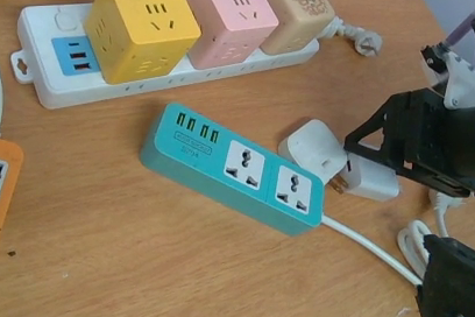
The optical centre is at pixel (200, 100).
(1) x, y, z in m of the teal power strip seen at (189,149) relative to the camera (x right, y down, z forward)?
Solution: (-0.008, 0.038, 0.353)
